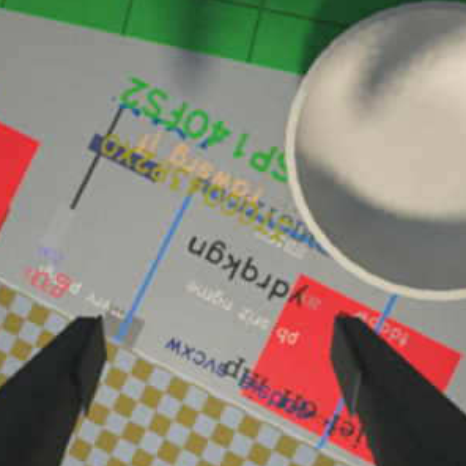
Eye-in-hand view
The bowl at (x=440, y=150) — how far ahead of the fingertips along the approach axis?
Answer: 73 millimetres
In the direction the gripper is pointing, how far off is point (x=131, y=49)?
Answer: 102 millimetres
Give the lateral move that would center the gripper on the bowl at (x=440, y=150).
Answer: right: 87 millimetres
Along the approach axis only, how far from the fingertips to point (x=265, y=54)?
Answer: 96 millimetres
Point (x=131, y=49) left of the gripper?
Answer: yes
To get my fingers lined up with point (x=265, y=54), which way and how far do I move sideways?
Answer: right: 19 millimetres
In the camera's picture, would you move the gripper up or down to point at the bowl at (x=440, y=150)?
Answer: up
